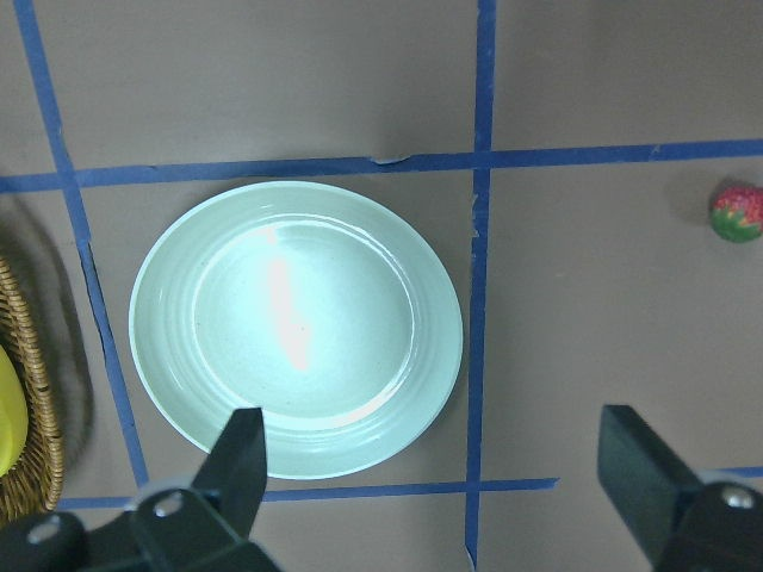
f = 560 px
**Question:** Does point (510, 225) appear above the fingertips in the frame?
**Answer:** Yes.

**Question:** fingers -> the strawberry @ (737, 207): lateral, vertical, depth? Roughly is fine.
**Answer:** In gripper coordinates, the offset from the fingertips to the strawberry @ (737, 207) is 0.18 m right, 0.05 m up and 0.17 m forward.

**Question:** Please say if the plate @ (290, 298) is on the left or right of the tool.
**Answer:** For alignment with the plate @ (290, 298), the direction of travel is left.

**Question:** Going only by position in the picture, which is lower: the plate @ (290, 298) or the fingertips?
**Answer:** The fingertips are lower in the picture.

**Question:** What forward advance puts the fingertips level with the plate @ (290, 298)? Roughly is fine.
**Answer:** The approach-axis offset between the TCP and the plate @ (290, 298) is 0.18 m.

